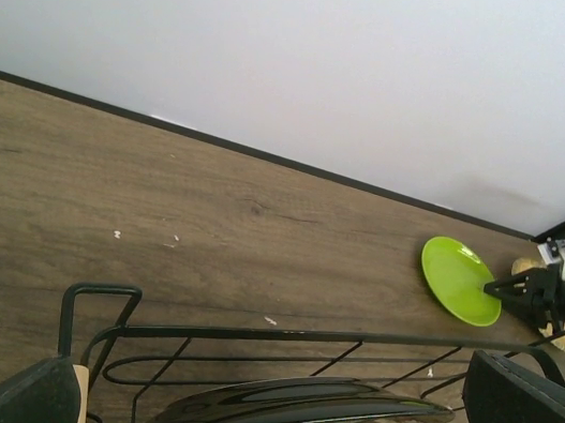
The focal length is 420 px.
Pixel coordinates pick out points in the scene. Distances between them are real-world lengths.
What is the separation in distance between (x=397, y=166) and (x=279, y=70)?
11.24 inches

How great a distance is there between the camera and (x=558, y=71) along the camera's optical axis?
0.587 metres

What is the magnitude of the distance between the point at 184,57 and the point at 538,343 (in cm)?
47.9

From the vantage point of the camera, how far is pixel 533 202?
33.90 inches

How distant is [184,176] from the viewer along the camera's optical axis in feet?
1.637

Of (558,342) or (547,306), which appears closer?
(547,306)

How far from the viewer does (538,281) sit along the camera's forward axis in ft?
1.987

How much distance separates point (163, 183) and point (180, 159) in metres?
0.049

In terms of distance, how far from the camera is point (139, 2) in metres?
0.429

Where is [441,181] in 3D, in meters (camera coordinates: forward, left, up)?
(0.758, -0.283, 0.053)

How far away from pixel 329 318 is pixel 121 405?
25.2cm

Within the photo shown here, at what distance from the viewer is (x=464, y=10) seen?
493mm

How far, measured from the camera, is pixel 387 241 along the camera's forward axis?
2.089ft

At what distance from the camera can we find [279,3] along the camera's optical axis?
0.454 metres

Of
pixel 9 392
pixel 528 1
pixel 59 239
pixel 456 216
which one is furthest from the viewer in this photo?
pixel 456 216

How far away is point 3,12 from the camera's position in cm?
41.7

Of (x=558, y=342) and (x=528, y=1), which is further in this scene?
(x=558, y=342)

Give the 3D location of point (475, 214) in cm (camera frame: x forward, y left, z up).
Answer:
(86.6, -39.3, -0.7)

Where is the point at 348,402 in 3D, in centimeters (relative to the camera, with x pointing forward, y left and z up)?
(19.5, -3.1, -9.0)

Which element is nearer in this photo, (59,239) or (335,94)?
(59,239)

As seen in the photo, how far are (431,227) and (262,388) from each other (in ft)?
1.896

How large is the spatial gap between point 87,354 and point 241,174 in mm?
372

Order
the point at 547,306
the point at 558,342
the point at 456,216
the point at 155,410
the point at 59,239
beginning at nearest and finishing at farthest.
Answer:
the point at 155,410, the point at 59,239, the point at 547,306, the point at 558,342, the point at 456,216
